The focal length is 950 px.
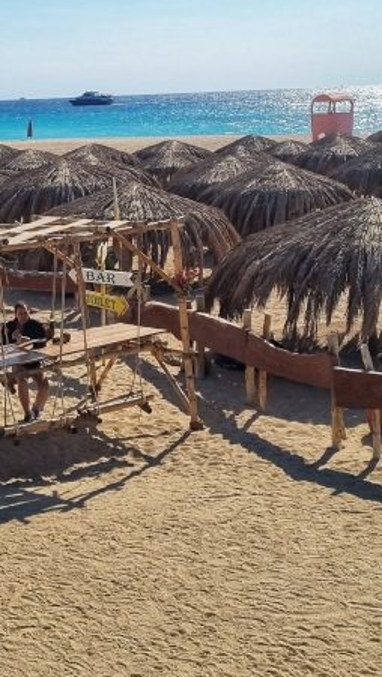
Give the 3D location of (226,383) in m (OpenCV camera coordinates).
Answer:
(0.36, 0.46, 10.35)

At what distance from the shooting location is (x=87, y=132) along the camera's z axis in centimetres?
7708

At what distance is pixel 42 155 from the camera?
2284 cm

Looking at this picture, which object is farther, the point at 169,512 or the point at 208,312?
the point at 208,312

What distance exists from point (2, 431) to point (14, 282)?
567 centimetres

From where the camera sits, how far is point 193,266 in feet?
45.5

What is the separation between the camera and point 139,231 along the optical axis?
869 centimetres

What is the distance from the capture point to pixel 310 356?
27.7 feet

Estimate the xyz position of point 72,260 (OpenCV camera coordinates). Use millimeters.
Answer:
(-1143, -758, 9119)

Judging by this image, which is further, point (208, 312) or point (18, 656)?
point (208, 312)

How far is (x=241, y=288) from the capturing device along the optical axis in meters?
10.2

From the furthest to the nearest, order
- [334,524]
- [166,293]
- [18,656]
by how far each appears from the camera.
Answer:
[166,293] → [334,524] → [18,656]

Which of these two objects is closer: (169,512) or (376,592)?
(376,592)

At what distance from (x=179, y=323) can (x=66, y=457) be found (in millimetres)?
1973

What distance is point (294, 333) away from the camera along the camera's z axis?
10077 millimetres

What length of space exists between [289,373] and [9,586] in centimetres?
369

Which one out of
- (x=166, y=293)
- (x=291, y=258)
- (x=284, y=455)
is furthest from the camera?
(x=166, y=293)

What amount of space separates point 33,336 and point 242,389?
8.01 feet

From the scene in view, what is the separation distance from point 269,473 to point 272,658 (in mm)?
2635

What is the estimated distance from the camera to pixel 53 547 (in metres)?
6.36

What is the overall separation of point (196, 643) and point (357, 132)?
64.9 meters

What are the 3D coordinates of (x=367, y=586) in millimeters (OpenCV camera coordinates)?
(1017, 1430, 5916)

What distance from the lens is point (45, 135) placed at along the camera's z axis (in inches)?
2905
